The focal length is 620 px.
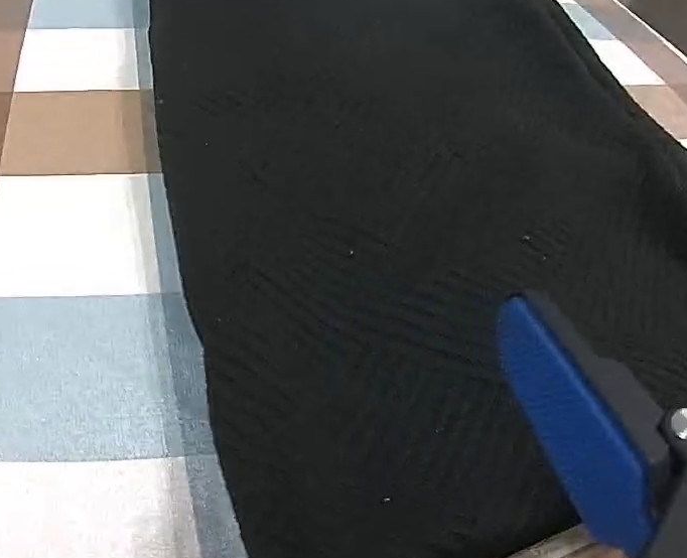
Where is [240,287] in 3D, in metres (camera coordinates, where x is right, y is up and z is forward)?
(-0.035, -0.003, 0.214)

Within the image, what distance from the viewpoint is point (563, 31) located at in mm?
359

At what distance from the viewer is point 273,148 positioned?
0.26 metres

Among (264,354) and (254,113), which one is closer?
(264,354)

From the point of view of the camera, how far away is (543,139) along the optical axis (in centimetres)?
30.2

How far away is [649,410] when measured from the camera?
85mm

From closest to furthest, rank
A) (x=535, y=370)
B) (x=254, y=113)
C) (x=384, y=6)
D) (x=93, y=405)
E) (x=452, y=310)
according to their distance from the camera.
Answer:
1. (x=535, y=370)
2. (x=93, y=405)
3. (x=452, y=310)
4. (x=254, y=113)
5. (x=384, y=6)

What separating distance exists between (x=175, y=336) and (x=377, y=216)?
9.1 centimetres

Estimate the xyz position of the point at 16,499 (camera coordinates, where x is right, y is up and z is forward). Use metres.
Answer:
(-0.092, -0.072, 0.162)

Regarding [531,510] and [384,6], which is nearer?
[531,510]

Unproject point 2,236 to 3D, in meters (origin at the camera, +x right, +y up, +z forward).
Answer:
(-0.132, 0.012, 0.219)

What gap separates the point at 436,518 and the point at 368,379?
2.06 inches

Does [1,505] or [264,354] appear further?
[264,354]

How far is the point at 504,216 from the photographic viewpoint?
0.26 m

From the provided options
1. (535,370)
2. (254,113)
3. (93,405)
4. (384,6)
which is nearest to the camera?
(535,370)

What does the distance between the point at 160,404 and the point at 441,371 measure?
0.303 ft

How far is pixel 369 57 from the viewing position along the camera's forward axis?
1.029ft

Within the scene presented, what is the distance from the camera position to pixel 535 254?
9.78 inches

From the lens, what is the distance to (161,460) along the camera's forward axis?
184mm

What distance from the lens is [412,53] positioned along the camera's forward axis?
1.076 feet

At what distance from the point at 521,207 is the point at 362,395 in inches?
4.61

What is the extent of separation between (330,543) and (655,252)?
19.5 cm

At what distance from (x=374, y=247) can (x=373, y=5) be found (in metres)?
0.19
